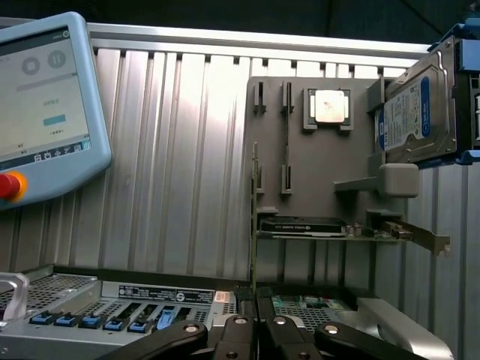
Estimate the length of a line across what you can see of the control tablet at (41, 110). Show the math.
Actual span: about 22.7 cm
Endpoints: (25, 23), (58, 195)
Span in the image = sqrt((58 - 25)^2 + (195 - 23)^2) = 175 px
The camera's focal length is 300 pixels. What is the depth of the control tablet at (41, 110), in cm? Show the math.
Distance from the camera = focal length * actual span / span in the image = 300 * 22.7 / 175 = 38.9 cm
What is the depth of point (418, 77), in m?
0.291
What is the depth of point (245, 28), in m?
1.297
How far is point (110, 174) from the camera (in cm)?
39.7
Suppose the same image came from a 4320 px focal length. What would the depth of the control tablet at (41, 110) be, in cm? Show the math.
Distance from the camera = focal length * actual span / span in the image = 4320 * 22.7 / 175 = 560.4 cm
